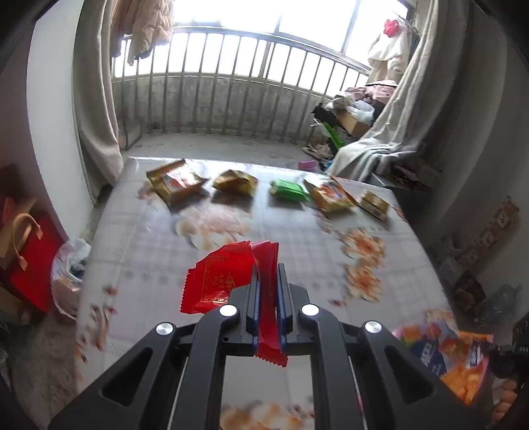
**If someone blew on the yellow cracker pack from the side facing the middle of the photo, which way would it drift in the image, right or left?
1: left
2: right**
1

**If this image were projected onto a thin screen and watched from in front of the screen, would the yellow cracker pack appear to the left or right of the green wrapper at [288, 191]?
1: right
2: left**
2

